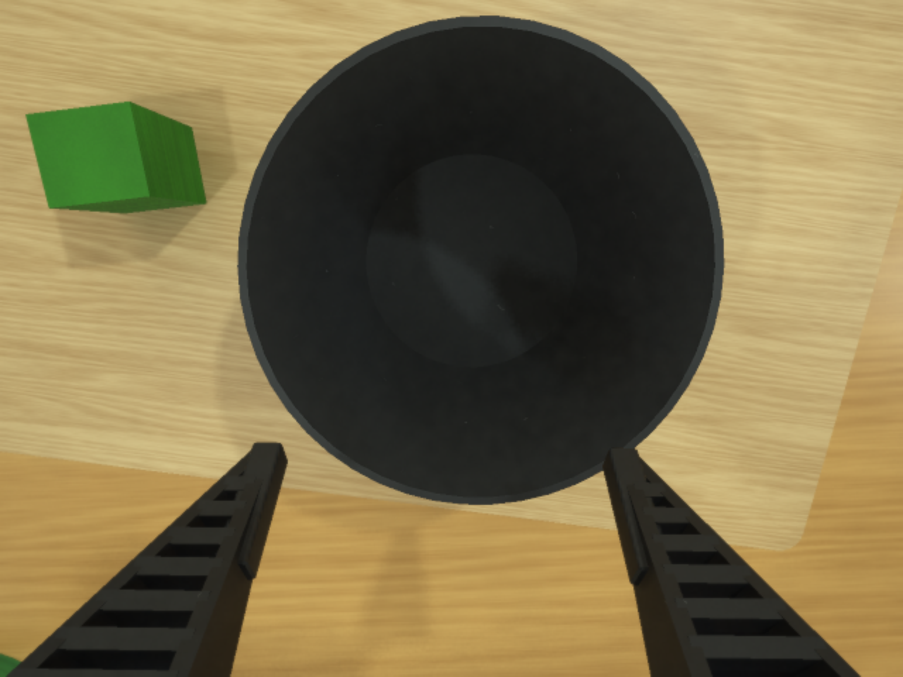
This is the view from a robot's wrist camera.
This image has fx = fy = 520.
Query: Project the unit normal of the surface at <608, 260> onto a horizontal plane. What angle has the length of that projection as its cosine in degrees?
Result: around 19 deg
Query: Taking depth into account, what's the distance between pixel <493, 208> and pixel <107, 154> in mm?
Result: around 159 mm
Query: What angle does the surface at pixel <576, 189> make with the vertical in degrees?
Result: around 22 deg
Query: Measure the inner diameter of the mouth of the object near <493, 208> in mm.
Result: around 139 mm
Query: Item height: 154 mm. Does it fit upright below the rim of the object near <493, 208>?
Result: no
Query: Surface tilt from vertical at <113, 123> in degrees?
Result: around 90 deg
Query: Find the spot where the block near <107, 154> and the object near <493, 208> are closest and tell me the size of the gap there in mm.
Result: around 61 mm
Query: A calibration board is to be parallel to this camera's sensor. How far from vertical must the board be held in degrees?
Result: around 79 deg
